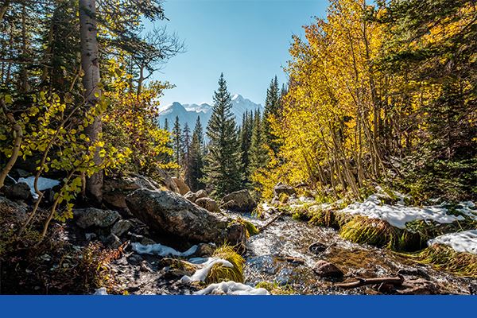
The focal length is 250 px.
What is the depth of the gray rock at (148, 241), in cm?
523.8
